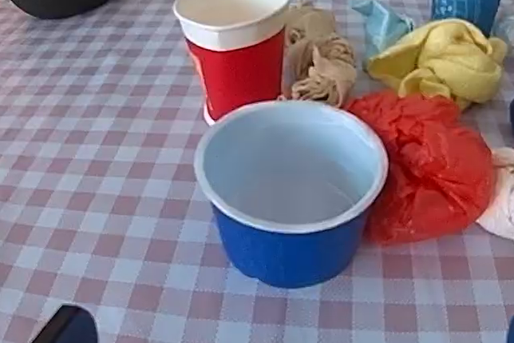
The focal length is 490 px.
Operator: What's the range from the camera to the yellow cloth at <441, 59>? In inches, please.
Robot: 11.9 in
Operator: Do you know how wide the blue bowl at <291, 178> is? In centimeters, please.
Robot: 7.9 cm
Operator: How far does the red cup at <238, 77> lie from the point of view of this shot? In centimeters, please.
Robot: 27.4 cm
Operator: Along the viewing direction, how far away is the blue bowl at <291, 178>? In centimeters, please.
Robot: 26.5 cm
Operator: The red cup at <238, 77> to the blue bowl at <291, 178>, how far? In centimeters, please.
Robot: 6.6 cm
